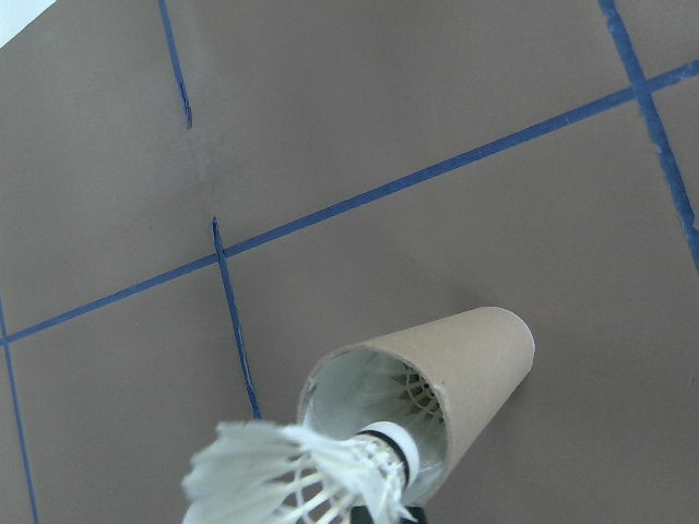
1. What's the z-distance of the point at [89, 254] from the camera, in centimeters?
63.4 centimeters.
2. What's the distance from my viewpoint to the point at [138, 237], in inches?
23.4 inches.
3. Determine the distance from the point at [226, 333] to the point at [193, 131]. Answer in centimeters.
22.1 centimeters.
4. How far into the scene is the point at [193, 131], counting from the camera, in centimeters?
55.6 centimeters.
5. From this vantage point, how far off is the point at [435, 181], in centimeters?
43.1 centimeters.
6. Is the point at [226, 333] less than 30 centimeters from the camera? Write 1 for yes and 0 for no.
0
